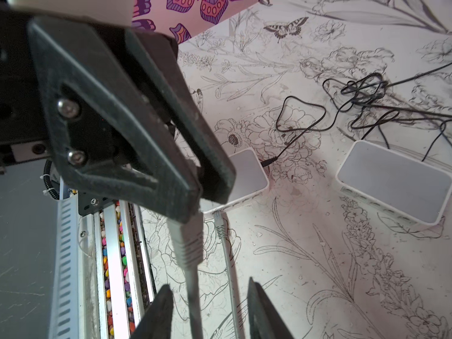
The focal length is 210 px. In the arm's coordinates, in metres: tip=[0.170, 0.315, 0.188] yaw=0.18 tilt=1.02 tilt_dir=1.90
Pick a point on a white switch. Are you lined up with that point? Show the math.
White switch: at (248, 177)
Spot straight below the gripper: (206, 296)
Gap right in the picture: about 0.023 m
Gap up in the picture: about 0.142 m
Picture right, in the arm's axes = (cos(yaw), sin(yaw)) = (cos(0.18), sin(0.18)) = (0.984, 0.179)
Picture up, in the arm's axes = (-sin(yaw), cos(yaw)) = (-0.179, 0.984)
Move = gap right * picture right + gap up * picture up = 0.023 * (0.984, 0.179) + 0.142 * (-0.179, 0.984) = (-0.003, 0.144) m
Target = tip + move = (0.170, 0.315) + (-0.003, 0.144) = (0.167, 0.459) m
Distance to move = sqrt((-0.003)^2 + 0.144^2) = 0.144 m
Lined up (within 0.02 m)? 0.144 >= 0.02, so no
